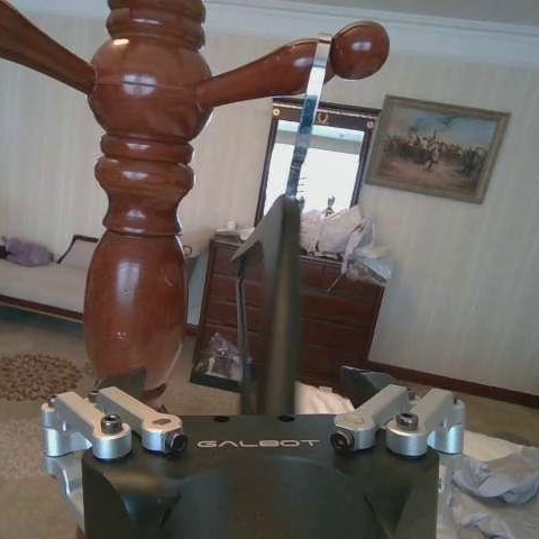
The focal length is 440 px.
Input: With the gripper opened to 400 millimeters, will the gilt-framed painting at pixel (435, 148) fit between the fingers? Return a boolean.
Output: false
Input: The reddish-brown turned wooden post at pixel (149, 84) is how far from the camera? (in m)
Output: ~0.276 meters
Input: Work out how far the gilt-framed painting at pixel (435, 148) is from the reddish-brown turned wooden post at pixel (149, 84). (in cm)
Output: ~324.0 centimeters
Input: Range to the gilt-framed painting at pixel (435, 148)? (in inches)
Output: ~119.6 inches
